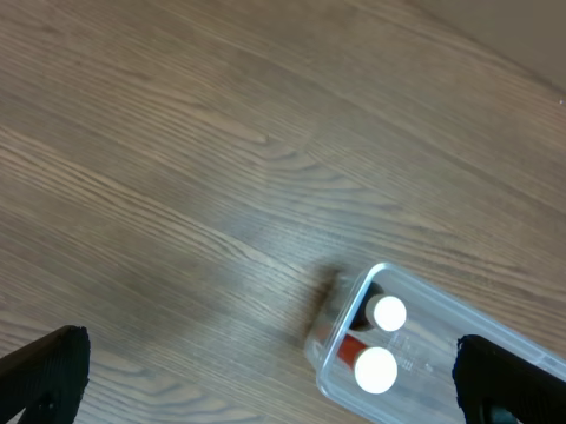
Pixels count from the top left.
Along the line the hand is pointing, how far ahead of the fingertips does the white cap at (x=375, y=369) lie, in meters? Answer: 0.139 m.
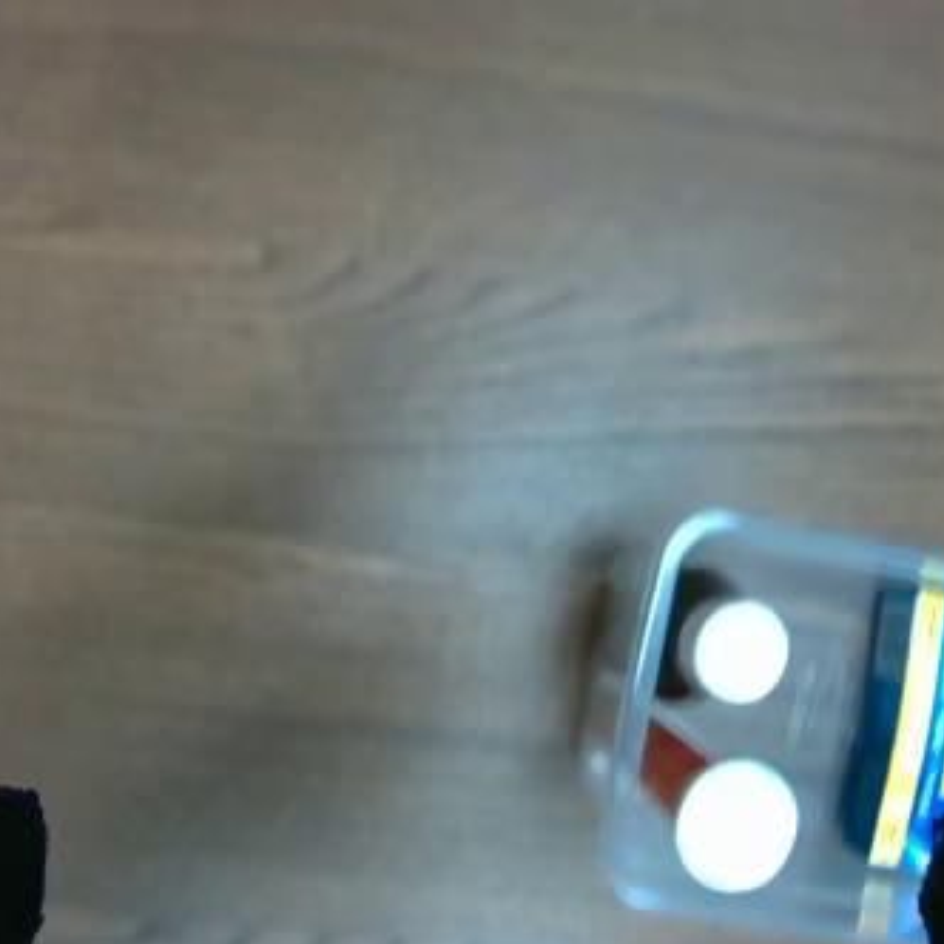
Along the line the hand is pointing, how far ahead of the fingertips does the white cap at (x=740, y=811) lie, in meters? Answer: 0.126 m.
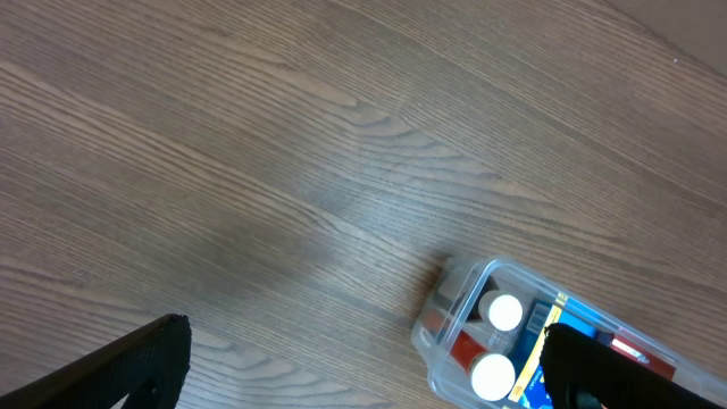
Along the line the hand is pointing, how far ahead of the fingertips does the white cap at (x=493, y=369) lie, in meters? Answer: 0.121 m.
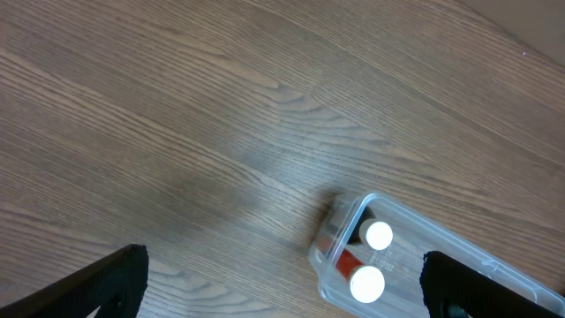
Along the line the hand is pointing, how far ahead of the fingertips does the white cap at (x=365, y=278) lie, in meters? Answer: 0.122 m.
